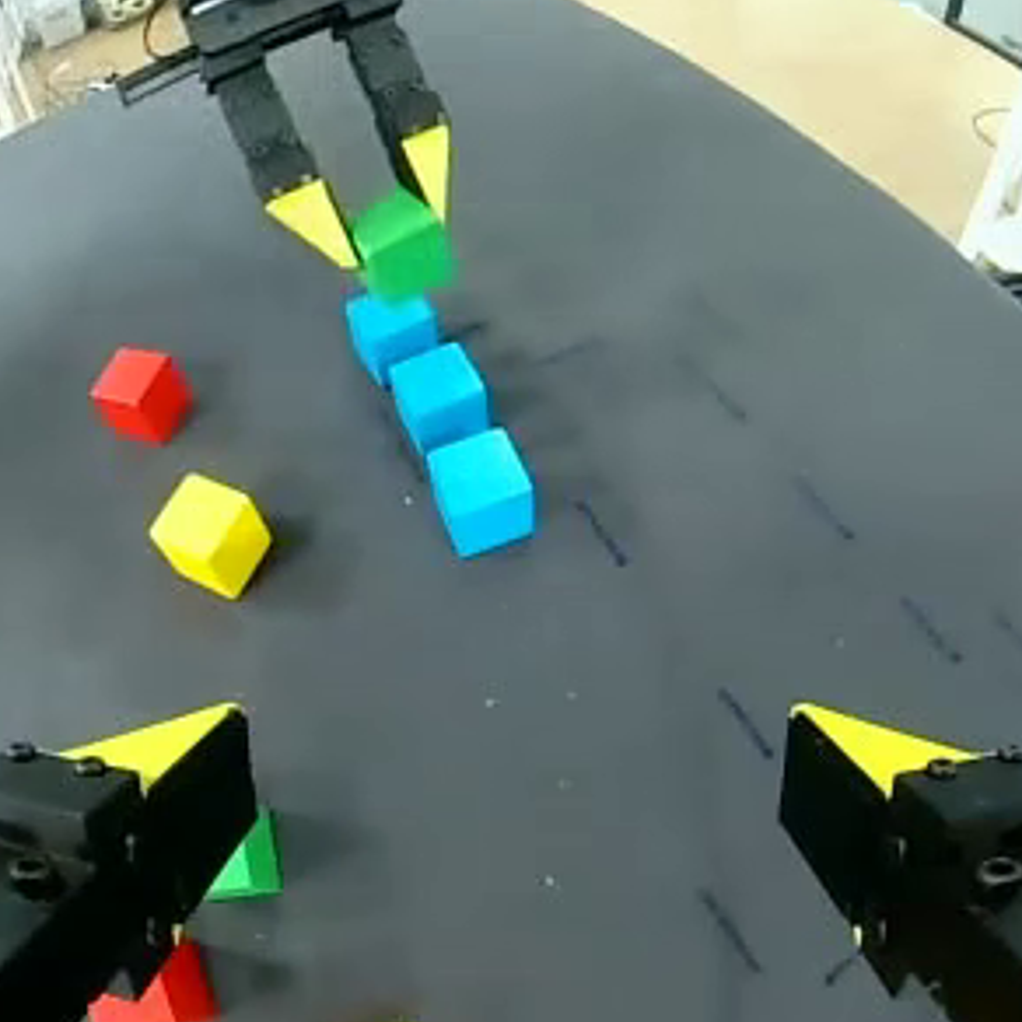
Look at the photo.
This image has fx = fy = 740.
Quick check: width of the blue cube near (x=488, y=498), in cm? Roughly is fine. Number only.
3

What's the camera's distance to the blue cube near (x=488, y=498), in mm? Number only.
252

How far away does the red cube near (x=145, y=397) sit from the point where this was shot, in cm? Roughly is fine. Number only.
29

